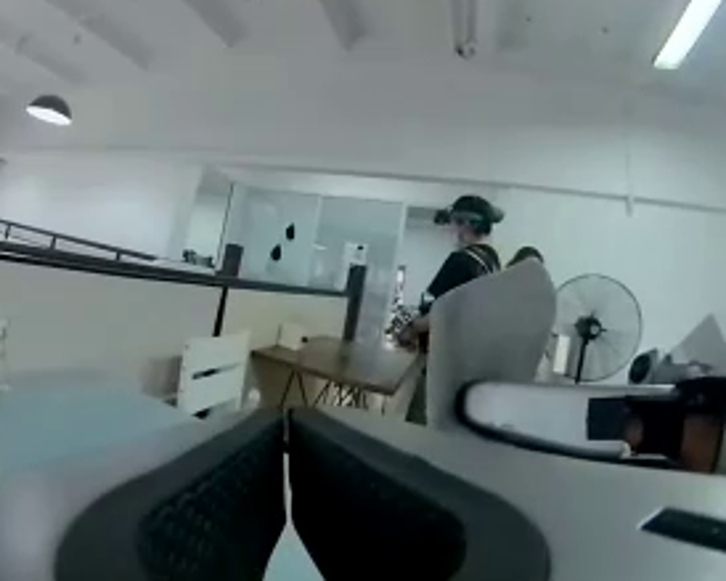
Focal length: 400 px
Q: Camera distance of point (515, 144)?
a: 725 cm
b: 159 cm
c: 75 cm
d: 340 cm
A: d: 340 cm
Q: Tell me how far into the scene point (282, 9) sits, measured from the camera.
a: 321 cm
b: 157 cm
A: a: 321 cm
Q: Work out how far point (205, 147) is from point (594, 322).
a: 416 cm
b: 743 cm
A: a: 416 cm
